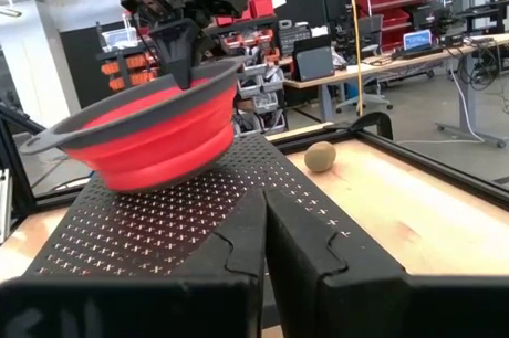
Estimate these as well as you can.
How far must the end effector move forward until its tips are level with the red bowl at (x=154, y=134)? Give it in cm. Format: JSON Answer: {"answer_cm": 15.7}
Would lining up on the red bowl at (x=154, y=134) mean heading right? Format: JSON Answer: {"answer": false}
